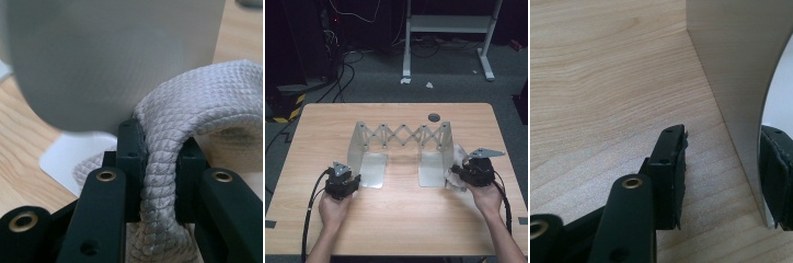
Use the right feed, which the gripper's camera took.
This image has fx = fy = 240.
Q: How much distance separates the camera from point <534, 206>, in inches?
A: Its depth is about 4.3 inches.
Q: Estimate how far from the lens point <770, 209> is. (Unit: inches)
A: Somewhere near 3.0 inches.
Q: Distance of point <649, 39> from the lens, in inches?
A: Approximately 6.3 inches.
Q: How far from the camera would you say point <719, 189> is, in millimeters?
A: Estimated at 104 millimeters.
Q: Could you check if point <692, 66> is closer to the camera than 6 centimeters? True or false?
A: false
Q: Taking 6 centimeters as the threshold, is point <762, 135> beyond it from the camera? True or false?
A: true
